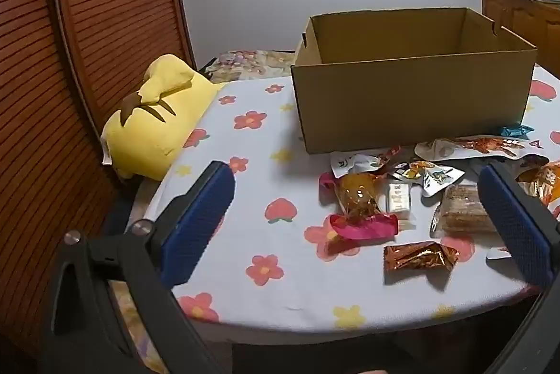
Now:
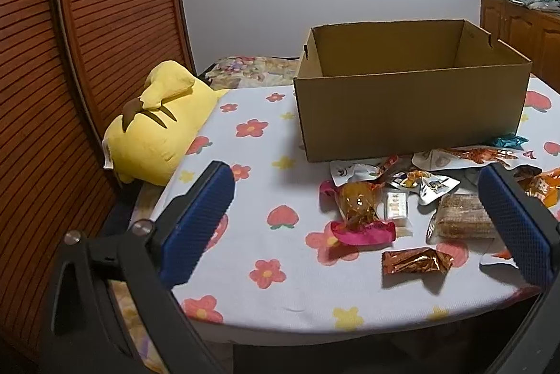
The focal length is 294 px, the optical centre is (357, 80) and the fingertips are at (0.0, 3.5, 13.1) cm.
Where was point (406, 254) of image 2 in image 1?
[409, 249]
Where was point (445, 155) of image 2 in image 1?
[449, 145]
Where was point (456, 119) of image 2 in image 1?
[460, 107]
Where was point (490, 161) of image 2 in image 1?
[495, 152]
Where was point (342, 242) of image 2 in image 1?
[342, 236]
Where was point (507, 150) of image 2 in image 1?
[513, 139]
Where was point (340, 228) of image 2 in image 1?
[340, 222]
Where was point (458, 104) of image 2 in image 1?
[462, 91]
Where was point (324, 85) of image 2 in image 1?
[323, 72]
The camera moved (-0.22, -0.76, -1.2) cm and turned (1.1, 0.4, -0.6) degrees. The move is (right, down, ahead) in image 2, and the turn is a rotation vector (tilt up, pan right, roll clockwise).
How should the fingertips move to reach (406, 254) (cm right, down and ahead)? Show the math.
In image 1: (409, 249)
Lens distortion: too large to triangulate
Depth ≈ 22.7 cm
Right of the camera ≈ 4.4 cm
Down from the camera ≈ 15.7 cm
Offset = (right, down, depth) − fingertips = (4.4, 15.7, 22.7) − (0.0, 3.5, 13.1) = (4.4, 12.2, 9.6) cm
Would the fingertips close on that exact spot? no
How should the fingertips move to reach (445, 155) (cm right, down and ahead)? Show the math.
In image 1: (449, 145)
Lens distortion: small
Corrected for the turn = (449, 145) rotated by (-1.1, -0.4, 0.6) degrees = (446, 152)
Parallax in y = 152 − 155 = -3 px, too small to triangulate
Depth ≈ 34.6 cm
Right of the camera ≈ 11.0 cm
Down from the camera ≈ 9.5 cm
Offset = (right, down, depth) − fingertips = (11.0, 9.5, 34.6) − (0.0, 3.5, 13.1) = (11.0, 6.0, 21.5) cm
Would the fingertips close on that exact spot? no
